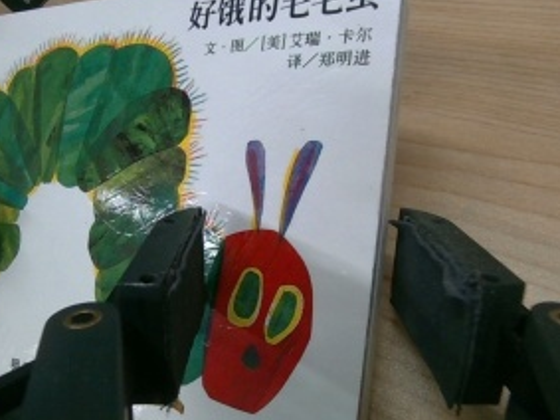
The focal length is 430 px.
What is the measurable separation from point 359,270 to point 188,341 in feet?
0.12

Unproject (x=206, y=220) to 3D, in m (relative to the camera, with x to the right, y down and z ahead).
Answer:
(-0.016, 0.002, 0.096)

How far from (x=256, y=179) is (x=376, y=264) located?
0.101ft

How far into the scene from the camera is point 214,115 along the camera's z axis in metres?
0.10

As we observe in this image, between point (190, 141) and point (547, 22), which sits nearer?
point (190, 141)

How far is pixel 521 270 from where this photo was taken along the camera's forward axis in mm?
110

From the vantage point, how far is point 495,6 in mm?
151

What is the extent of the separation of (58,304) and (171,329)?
6.4 centimetres

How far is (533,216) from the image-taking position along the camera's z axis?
11.5cm

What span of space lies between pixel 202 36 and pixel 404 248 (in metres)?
0.07

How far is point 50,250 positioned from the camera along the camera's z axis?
12.0cm

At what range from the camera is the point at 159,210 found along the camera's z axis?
10.1cm

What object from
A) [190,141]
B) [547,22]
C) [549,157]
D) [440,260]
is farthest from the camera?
[547,22]

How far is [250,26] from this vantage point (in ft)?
0.32

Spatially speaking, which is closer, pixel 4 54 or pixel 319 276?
pixel 319 276

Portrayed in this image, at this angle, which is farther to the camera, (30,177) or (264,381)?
(30,177)

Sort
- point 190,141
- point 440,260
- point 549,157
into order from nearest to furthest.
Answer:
point 440,260 → point 190,141 → point 549,157

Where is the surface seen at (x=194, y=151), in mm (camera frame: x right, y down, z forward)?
(-20, -14, 99)

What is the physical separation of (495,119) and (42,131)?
0.14 m

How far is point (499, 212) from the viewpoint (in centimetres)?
11.8

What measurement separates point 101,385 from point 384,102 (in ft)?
0.23

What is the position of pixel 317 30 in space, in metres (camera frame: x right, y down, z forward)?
(0.008, -0.038, 0.092)

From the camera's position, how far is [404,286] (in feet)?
0.29
